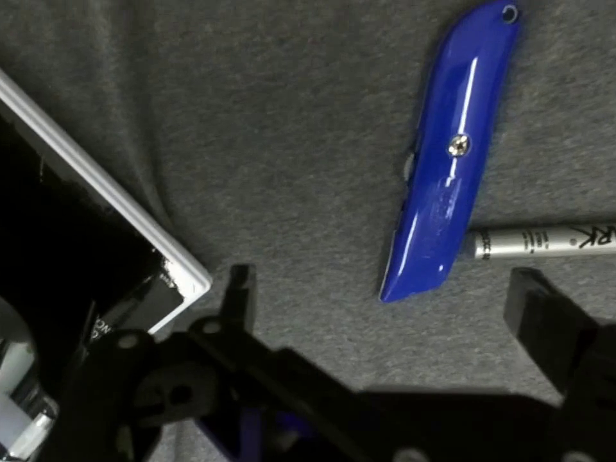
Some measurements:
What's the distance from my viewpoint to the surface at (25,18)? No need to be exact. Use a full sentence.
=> Relative to the camera, the surface at (25,18) sits at a depth of 192 mm.
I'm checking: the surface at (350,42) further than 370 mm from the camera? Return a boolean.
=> false
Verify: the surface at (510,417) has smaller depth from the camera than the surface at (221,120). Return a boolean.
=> true
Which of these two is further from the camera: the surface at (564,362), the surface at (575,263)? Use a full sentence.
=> Of the surface at (564,362) and the surface at (575,263), the camera is farther from the surface at (575,263).
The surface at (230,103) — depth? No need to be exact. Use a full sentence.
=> The scene depth at the surface at (230,103) is 207 mm.
